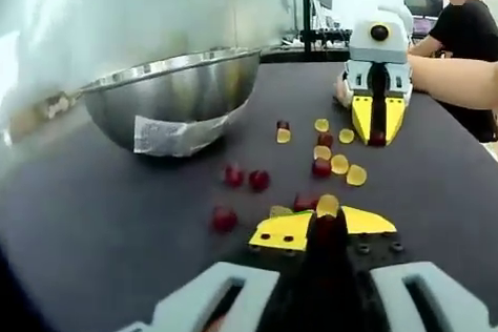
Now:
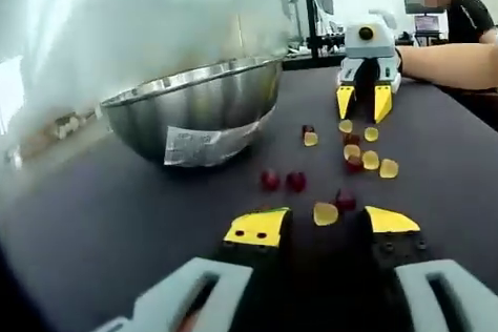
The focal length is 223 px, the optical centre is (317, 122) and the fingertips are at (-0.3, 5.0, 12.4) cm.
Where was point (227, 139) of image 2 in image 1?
[194, 131]
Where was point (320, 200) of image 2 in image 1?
[278, 202]
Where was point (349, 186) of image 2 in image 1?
[315, 188]
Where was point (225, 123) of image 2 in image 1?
[195, 114]
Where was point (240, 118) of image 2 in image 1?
[210, 110]
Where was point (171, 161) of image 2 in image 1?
[140, 149]
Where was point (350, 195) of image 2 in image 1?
[312, 199]
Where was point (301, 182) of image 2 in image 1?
[262, 181]
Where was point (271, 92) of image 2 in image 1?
[244, 86]
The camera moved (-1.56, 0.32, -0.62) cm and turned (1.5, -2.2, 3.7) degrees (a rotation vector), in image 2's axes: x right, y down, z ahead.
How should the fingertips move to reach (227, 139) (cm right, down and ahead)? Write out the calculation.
In image 1: (194, 131)
Lens distortion: too large to triangulate
Estimated depth ≈ 16.5 cm
Right of the camera ≈ -7.1 cm
Down from the camera ≈ 1.4 cm
From the fingertips = (right, down, depth) − fingertips = (-7.1, 1.4, 16.5) − (-0.3, 5.0, 12.4) = (-6.8, -3.6, 4.1) cm
Between the fingers? no
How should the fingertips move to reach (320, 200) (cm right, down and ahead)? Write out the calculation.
In image 1: (278, 202)
Lens distortion: too large to triangulate
Estimated depth ≈ 15.1 cm
Right of the camera ≈ 0.2 cm
Down from the camera ≈ 5.5 cm
From the fingertips = (right, down, depth) − fingertips = (0.2, 5.5, 15.1) − (-0.3, 5.0, 12.4) = (0.5, 0.5, 2.7) cm
Between the fingers? no
